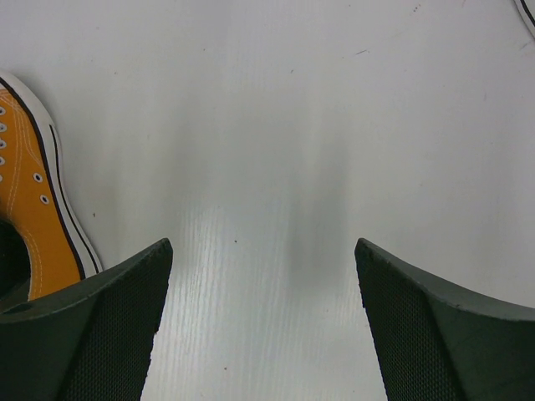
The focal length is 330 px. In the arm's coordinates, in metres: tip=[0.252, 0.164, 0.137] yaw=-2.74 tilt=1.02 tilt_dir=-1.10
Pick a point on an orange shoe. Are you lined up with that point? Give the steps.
Orange shoe: at (34, 204)
Going straight down, the gripper lands at: (281, 248)
Gap right in the image ≈ -0.190 m
Gap up in the image ≈ 0.035 m
Image right, in the arm's axes = (cos(yaw), sin(yaw)) = (cos(-2.74), sin(-2.74)) = (-0.920, -0.391)
Image up, in the arm's axes = (-sin(yaw), cos(yaw)) = (0.391, -0.920)
Move = gap right · image right + gap up · image up = -0.190 · (-0.920, -0.391) + 0.035 · (0.391, -0.920) = (0.188, 0.042) m
New position = tip + move = (0.252, 0.164) + (0.188, 0.042) = (0.440, 0.206) m
Length of the move = √(0.188² + 0.042²) = 0.193 m
Lined up (within 0.02 m)? 0.193 ≥ 0.02, so no
